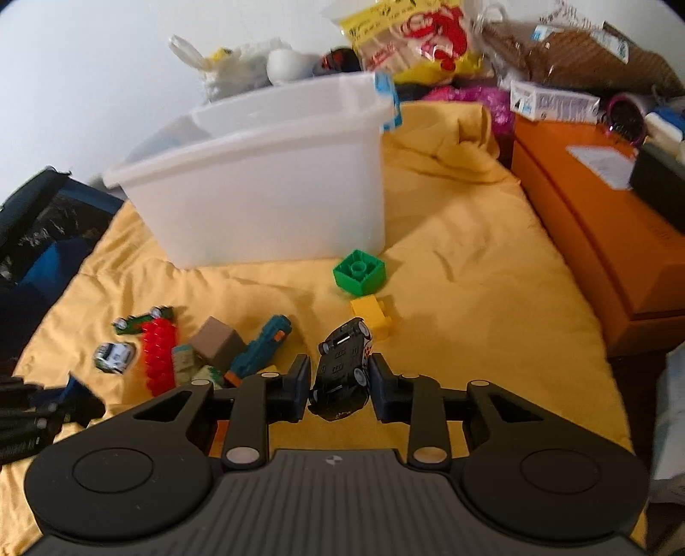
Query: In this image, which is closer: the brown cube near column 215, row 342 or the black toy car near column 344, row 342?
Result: Closer: the black toy car
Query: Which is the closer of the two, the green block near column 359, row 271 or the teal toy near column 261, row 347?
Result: The nearer one is the teal toy.
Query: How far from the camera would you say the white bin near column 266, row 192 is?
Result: About 24.6 centimetres from the camera.
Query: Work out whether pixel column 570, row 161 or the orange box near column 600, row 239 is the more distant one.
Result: It's pixel column 570, row 161.
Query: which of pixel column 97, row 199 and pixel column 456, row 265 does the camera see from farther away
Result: Pixel column 97, row 199, it's more distant.
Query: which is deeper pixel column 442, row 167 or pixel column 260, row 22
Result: Pixel column 260, row 22, by depth.
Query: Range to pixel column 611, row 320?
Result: It's about 17.8 centimetres away.
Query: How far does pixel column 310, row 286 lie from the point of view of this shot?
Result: The camera is 28.0 centimetres from pixel column 310, row 286.
